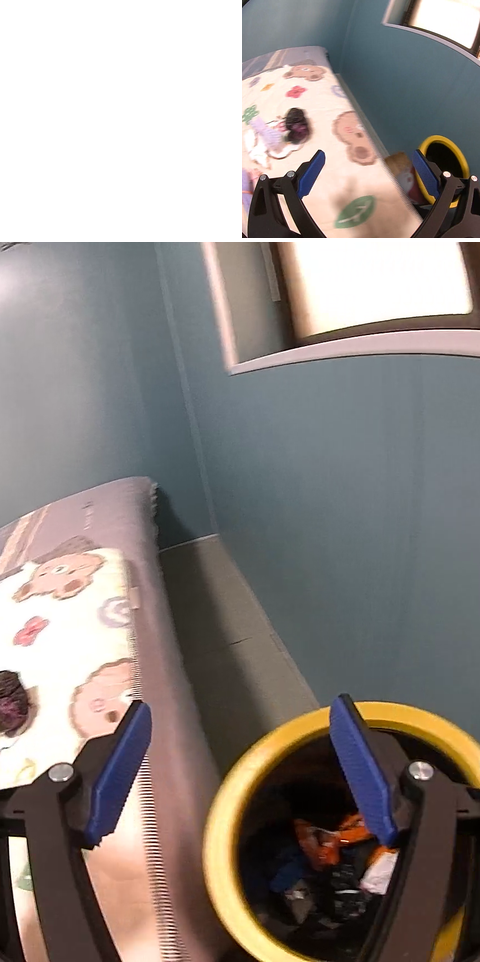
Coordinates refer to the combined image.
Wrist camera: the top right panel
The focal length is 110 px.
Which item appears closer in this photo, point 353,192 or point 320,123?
point 353,192

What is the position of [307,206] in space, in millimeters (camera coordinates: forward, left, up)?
(164, 118, -183)

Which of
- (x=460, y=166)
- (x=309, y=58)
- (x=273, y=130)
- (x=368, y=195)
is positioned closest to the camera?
(x=368, y=195)

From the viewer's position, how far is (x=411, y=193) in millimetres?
267

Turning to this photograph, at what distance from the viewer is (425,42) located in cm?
40.5

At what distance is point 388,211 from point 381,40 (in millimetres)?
969

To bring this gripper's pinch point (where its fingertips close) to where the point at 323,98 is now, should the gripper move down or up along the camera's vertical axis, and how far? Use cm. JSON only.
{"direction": "up", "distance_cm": 10.9}

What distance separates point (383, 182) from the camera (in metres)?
0.23

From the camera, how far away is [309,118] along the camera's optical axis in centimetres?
32.5

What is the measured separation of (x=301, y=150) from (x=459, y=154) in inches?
21.84

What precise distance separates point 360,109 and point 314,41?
3.710ft

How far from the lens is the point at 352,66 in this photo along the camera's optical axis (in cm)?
124.1

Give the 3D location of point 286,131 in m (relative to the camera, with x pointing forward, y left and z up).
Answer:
(0.279, 0.220, -0.036)

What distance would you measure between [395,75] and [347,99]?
40.9 cm

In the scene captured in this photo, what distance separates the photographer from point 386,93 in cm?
78.1

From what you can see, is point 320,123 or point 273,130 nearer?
point 273,130

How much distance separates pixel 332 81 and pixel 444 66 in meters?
0.53

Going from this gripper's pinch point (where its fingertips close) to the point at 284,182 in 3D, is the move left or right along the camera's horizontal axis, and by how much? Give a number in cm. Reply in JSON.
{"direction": "left", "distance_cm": 6.3}

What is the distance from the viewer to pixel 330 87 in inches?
17.84

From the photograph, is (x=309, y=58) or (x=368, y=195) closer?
(x=368, y=195)

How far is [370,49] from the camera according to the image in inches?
33.53

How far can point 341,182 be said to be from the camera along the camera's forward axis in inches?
8.58

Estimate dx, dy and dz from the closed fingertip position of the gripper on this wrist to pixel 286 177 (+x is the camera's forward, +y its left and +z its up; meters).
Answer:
(-0.069, 0.064, -0.008)

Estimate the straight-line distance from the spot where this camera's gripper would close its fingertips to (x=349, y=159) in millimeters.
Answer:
149

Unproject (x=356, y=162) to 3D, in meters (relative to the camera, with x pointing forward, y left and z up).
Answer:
(0.258, 0.013, -0.104)

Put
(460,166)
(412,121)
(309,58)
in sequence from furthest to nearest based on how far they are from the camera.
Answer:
(309,58) > (412,121) > (460,166)

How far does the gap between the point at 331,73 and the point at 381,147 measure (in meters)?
0.69
